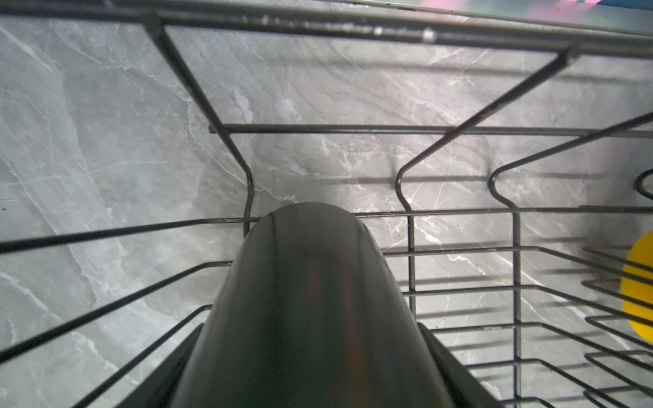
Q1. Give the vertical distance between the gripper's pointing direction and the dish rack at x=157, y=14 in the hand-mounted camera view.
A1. Up by 0.101 m

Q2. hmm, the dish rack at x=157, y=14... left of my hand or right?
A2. Left

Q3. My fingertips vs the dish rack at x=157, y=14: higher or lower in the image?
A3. Lower

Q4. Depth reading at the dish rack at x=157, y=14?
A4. 0.050 m

